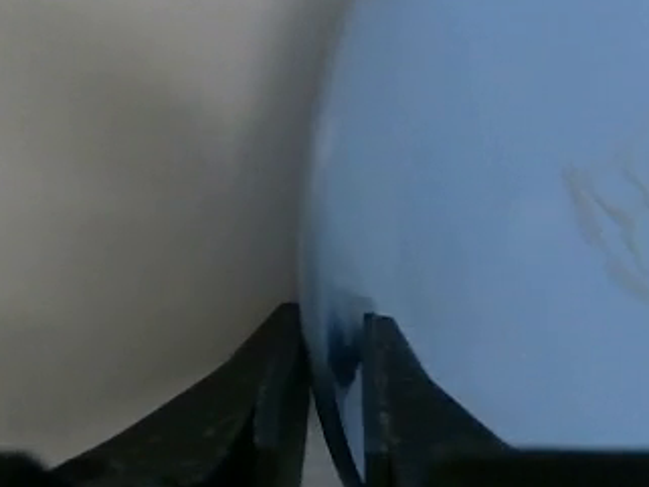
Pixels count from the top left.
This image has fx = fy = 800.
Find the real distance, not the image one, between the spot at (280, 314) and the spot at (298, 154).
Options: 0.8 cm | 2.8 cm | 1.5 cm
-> 2.8 cm
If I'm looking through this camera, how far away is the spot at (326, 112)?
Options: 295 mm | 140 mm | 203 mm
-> 140 mm
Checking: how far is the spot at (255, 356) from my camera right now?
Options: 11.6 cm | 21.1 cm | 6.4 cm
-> 11.6 cm
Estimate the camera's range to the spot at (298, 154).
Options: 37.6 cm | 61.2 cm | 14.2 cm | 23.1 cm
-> 14.2 cm
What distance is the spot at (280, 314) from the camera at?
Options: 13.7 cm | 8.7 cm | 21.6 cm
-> 13.7 cm
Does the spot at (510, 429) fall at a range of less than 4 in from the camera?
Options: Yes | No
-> No
